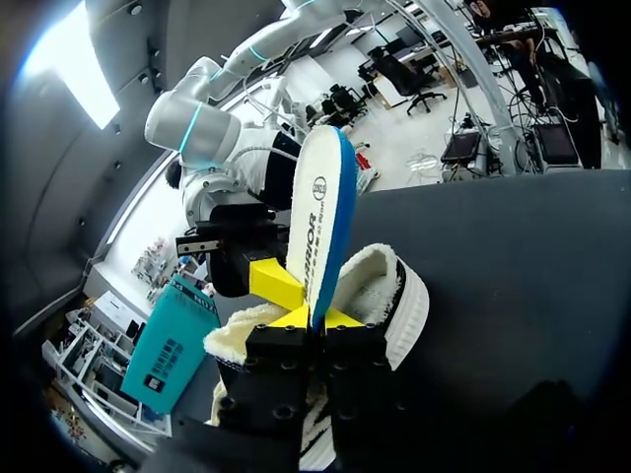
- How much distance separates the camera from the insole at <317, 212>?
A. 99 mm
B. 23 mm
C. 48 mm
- A
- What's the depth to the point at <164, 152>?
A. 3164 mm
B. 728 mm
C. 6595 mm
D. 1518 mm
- A
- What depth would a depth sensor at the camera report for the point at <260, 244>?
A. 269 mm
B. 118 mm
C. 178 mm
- C
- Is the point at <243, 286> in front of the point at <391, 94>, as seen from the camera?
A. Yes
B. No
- A
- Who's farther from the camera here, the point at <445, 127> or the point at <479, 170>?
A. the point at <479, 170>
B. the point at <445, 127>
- B
